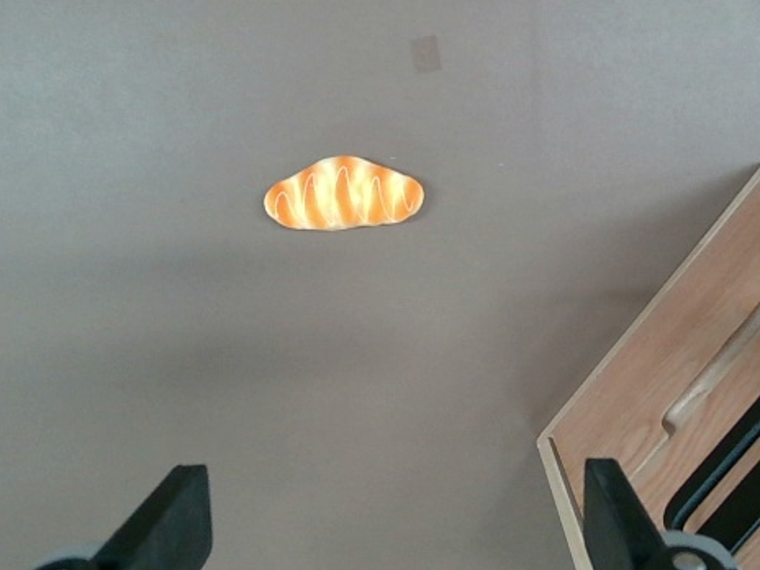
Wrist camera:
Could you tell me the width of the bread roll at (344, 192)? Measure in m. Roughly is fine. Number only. 0.06
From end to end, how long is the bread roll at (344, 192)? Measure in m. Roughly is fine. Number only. 0.14
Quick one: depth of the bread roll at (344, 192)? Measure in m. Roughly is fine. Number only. 0.54
